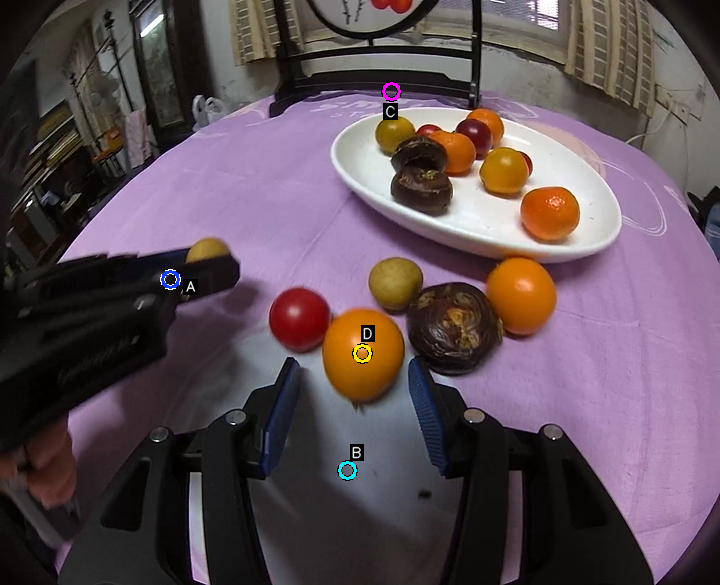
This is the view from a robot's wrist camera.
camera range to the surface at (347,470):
99 millimetres
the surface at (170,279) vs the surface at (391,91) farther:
The surface at (391,91)
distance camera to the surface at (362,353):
101 millimetres
